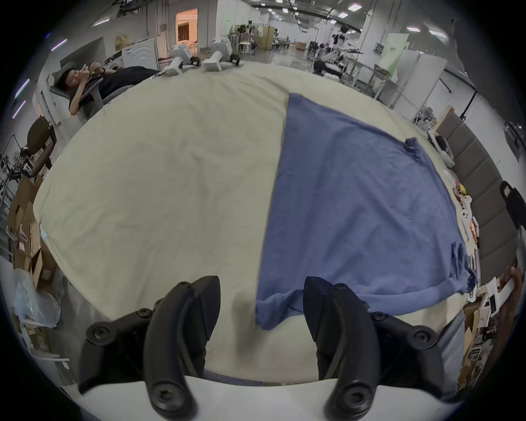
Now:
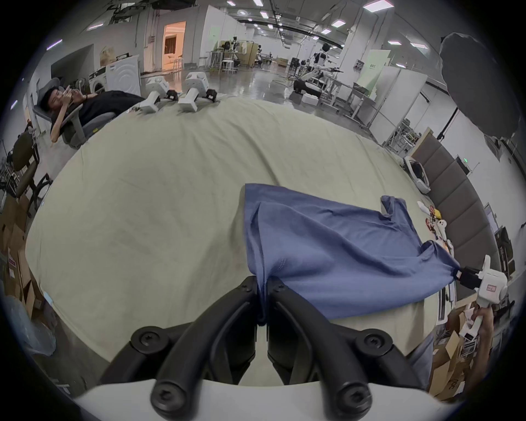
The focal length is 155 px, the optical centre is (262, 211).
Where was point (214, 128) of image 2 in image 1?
[242, 78]
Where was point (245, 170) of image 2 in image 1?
[276, 101]
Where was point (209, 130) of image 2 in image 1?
[236, 79]
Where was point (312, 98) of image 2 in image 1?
[333, 78]
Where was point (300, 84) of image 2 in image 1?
[320, 65]
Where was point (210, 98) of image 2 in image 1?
[234, 62]
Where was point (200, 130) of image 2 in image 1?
[227, 79]
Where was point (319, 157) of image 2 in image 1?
[347, 106]
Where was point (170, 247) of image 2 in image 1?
[194, 148]
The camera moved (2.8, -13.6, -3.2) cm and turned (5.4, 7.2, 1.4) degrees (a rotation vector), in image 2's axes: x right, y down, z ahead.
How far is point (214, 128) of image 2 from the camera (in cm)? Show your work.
Same point in image 1: (242, 78)
Lens distortion: too large to triangulate
Depth by eye ≈ 47.3 cm
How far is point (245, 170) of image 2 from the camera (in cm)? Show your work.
Same point in image 1: (276, 101)
Lens distortion: too large to triangulate
Depth by eye ≈ 37.6 cm
